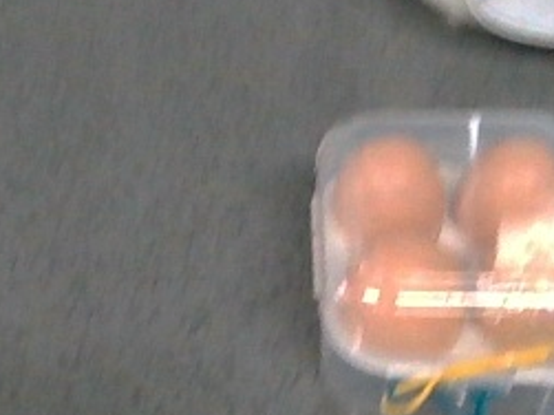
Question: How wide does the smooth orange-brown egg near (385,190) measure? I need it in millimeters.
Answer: 40

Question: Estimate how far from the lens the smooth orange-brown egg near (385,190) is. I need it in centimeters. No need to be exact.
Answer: 31

